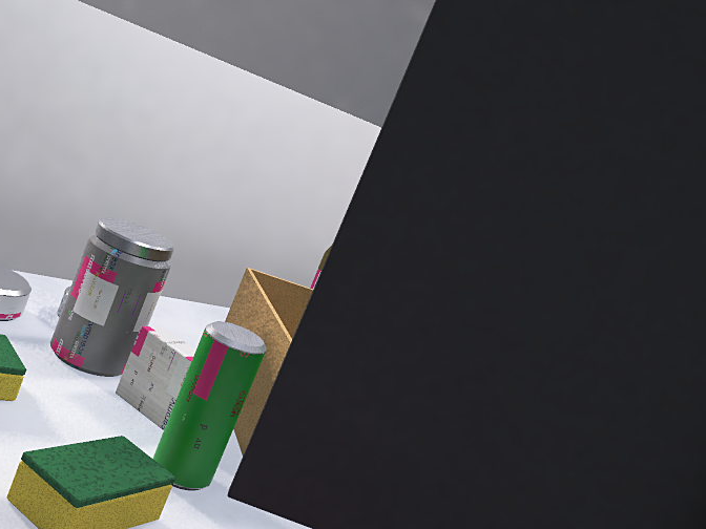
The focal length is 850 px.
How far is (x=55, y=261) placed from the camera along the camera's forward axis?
1246mm

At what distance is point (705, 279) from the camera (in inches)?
18.64

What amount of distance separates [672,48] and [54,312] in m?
0.732

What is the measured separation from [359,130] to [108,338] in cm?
78.5

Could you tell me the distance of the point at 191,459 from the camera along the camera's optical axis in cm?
68.6

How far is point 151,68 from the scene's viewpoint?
1.220 metres

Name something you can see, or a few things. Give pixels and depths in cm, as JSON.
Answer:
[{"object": "can", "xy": [209, 403], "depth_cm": 67.8}, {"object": "jar", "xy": [111, 296], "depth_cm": 81.4}, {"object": "sponge", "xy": [90, 486], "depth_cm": 57.1}]

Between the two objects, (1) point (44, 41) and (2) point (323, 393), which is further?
(1) point (44, 41)

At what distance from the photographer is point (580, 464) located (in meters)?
0.492

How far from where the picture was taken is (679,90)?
45.3cm

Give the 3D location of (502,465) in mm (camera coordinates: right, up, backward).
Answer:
(86, -116, -491)

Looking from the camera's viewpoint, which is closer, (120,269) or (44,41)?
(120,269)

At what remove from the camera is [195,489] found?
69.9 centimetres

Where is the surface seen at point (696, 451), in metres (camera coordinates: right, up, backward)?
(0.197, -0.108, -0.493)

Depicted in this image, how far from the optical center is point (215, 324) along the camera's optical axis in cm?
69.3

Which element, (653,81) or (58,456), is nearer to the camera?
(653,81)

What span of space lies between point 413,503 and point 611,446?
0.118 meters

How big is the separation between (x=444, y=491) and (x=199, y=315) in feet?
2.368
